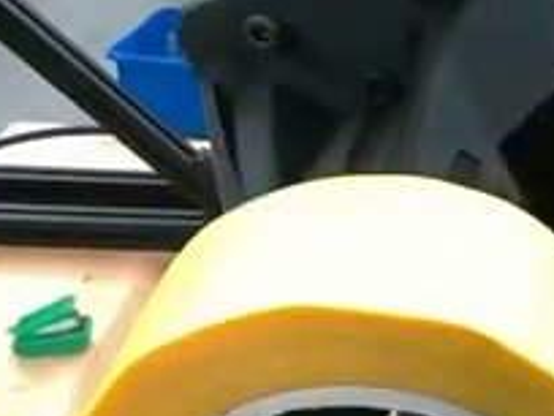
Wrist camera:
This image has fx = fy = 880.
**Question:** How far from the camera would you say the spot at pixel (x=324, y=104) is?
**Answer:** Roughly 140 millimetres.

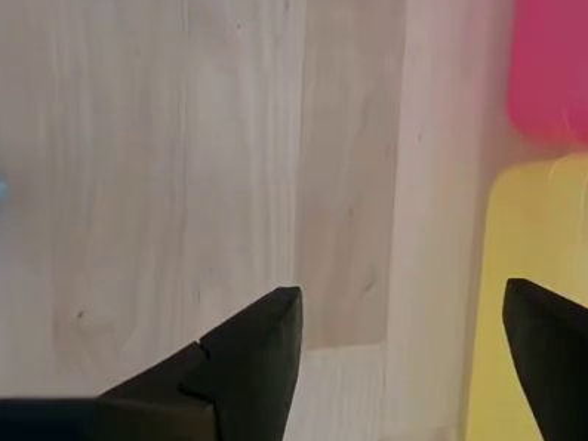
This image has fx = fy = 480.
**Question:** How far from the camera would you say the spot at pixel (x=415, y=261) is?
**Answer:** Roughly 230 millimetres.

